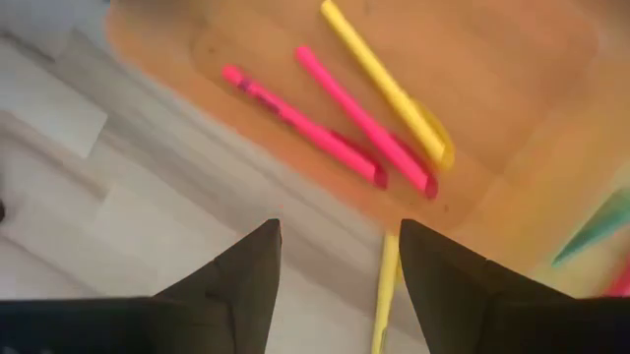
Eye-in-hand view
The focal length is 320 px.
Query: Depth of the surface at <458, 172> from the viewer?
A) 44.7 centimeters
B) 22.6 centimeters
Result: B
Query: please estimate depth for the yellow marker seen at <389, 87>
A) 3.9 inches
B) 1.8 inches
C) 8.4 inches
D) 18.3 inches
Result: C
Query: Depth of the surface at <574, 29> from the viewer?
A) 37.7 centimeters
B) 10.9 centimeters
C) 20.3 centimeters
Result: C
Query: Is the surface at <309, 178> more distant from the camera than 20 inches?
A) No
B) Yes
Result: A
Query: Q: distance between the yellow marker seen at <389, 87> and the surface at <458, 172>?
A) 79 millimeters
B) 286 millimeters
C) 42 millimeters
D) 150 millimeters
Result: A
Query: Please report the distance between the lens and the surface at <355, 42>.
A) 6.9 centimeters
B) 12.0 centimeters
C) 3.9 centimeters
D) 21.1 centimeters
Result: D
